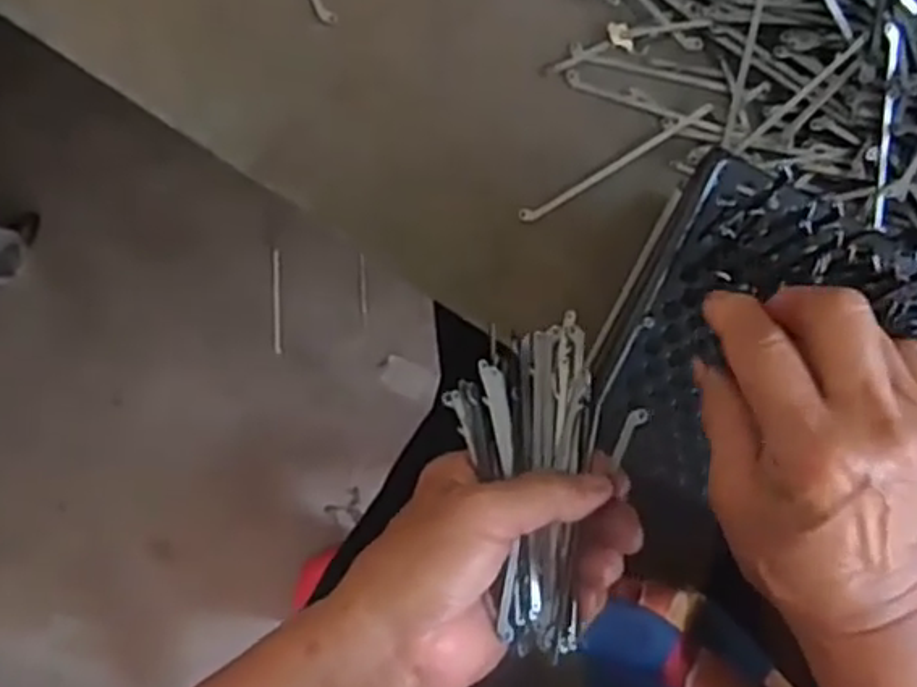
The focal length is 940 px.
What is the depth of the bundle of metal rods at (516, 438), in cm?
38.3
